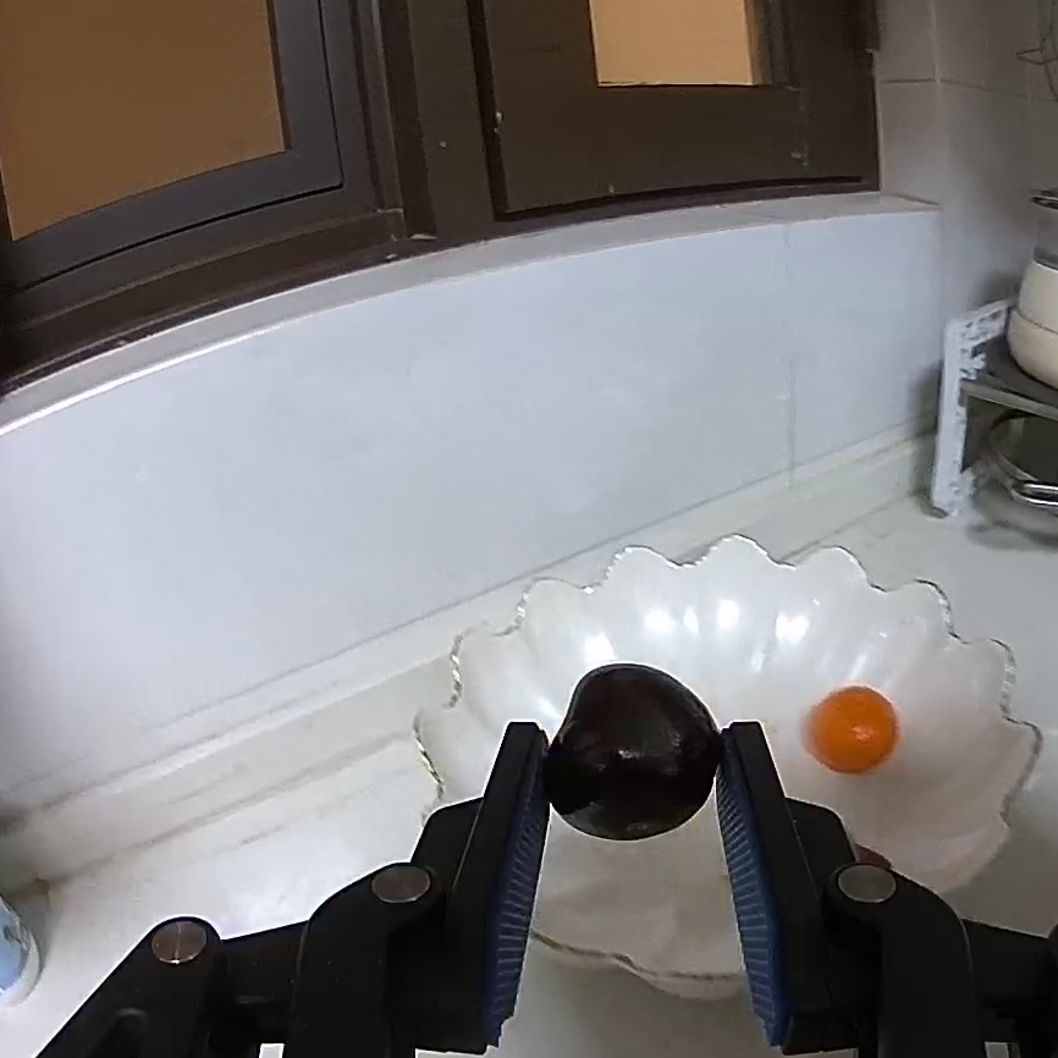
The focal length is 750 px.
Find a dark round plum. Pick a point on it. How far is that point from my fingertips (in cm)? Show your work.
Where the fingertips would meet: at (631, 747), depth ≈ 13.1 cm
Dark round plum: at (637, 749), depth ≈ 11.1 cm
Forward = object depth − fingertip depth = 11.1 − 13.1 = -2.0 cm
Right of the fingertips ≈ 0.1 cm
Down from the fingertips ≈ -0.5 cm
Total distance = √(forward² + right² + down²) = √((-2.0)² + 0.1² + (-0.5)²) = 2.1 cm
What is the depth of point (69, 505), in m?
0.285
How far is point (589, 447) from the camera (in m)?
0.445
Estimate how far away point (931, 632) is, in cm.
37.8
